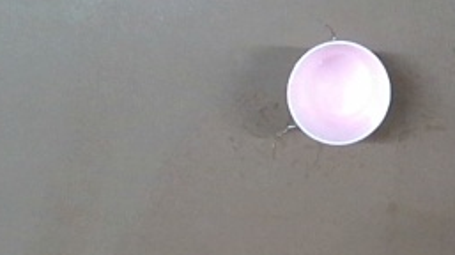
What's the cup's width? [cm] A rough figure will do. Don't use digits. eight centimetres
